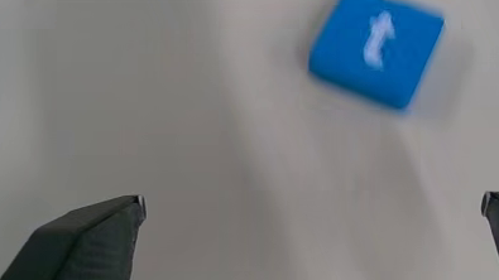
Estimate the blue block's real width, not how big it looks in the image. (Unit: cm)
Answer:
The real-world width of the blue block is close to 3.5 cm.
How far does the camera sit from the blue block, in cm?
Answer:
The blue block has a depth from the camera of 16.1 cm.
